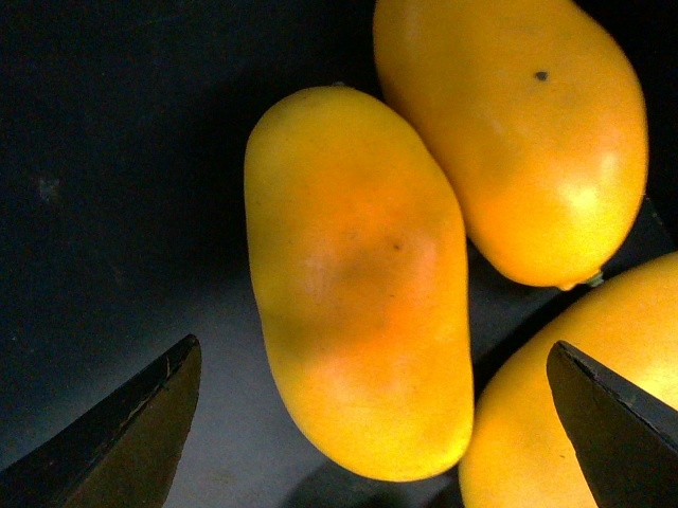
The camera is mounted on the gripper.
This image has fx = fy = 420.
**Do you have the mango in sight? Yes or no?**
yes

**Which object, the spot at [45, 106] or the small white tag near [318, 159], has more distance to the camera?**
not in view

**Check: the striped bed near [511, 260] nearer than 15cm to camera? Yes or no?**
not in this picture

